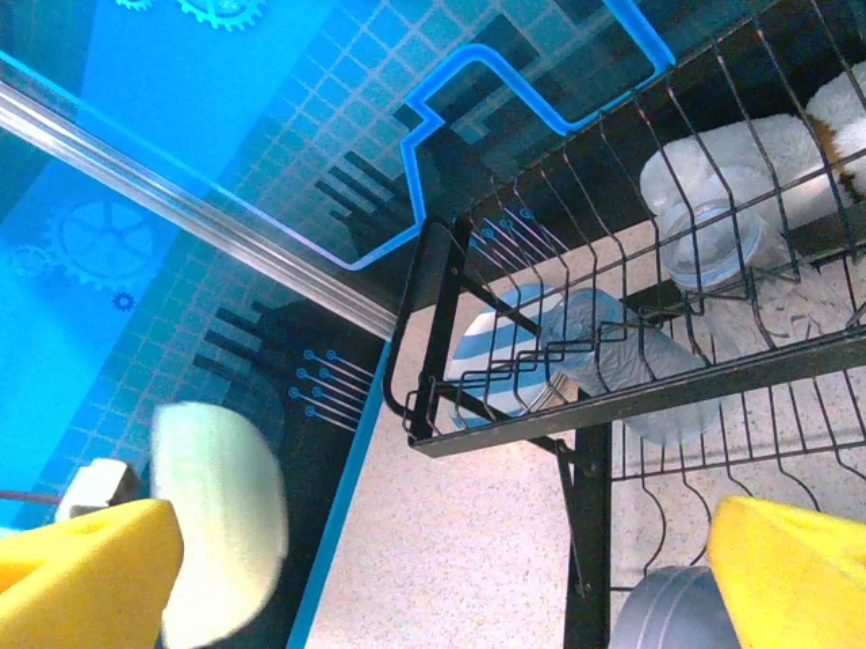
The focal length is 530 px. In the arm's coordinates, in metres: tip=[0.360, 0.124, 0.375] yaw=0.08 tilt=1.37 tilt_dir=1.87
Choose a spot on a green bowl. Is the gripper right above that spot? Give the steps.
Green bowl: at (217, 541)
Going straight down, the gripper lands: below the image
Gap right in the image ≈ -0.235 m
Gap up in the image ≈ 0.092 m
Image right, in the arm's axes = (cos(yaw), sin(yaw)) = (cos(0.08), sin(0.08)) = (0.997, 0.080)
Image up, in the arm's axes = (-sin(yaw), cos(yaw)) = (-0.080, 0.997)
Move = gap right · image right + gap up · image up = -0.235 · (0.997, 0.080) + 0.092 · (-0.080, 0.997) = (-0.242, 0.073) m
Goal = tip + move = (0.360, 0.124) + (-0.242, 0.073) = (0.118, 0.197) m
Distance to move = √((-0.242)² + 0.073²) = 0.253 m
Lined up (within 0.02 m)? 0.253 ≥ 0.02, so no
